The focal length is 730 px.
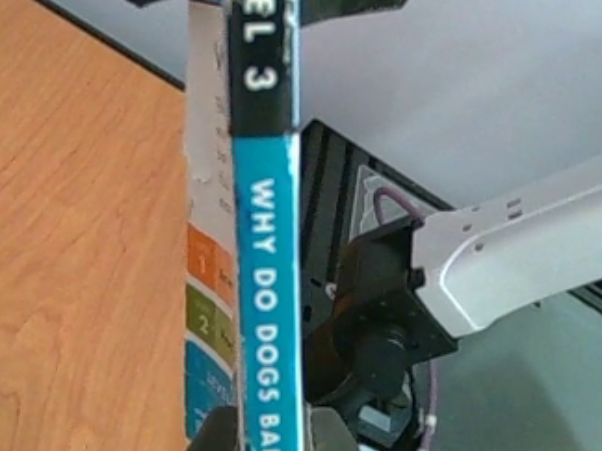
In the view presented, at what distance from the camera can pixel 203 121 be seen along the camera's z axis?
12.8cm

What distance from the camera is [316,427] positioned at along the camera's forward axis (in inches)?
3.41

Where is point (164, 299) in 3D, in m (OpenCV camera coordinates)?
(-0.097, 0.053, 0.518)

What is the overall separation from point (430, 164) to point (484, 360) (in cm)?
21.5

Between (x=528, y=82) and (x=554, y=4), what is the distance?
8.1 centimetres

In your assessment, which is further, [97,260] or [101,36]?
[101,36]

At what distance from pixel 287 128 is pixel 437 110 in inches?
27.53

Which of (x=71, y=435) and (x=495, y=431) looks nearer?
(x=71, y=435)

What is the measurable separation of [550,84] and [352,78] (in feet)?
0.628

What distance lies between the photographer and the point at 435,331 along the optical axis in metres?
0.439

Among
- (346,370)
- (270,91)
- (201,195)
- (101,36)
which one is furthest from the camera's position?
(101,36)

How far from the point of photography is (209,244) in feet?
0.426

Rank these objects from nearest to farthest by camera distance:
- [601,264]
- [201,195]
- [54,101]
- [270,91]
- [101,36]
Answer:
[270,91] → [201,195] → [601,264] → [54,101] → [101,36]

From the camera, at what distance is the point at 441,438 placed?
59.8cm

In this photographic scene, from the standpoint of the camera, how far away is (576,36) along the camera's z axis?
0.670m

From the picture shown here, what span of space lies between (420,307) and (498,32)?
1.161 ft

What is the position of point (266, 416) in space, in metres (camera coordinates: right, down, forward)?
(-0.003, 0.018, 0.069)

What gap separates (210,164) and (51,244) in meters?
0.393

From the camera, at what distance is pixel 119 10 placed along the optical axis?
0.708m

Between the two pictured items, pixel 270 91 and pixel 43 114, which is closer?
pixel 270 91

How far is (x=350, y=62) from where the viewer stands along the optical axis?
0.715 metres

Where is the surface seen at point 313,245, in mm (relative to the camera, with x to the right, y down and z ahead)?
(10, 17, 644)

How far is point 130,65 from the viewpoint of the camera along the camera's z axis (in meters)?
0.650
